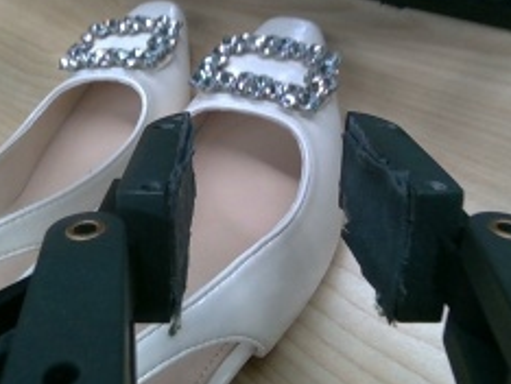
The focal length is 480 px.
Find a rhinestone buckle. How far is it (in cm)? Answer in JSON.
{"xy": [300, 99], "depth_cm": 17.6}
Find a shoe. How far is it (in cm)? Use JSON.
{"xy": [42, 180], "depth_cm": 23.2}
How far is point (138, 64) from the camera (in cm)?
20.6
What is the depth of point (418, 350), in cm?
15.9
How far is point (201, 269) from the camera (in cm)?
19.7
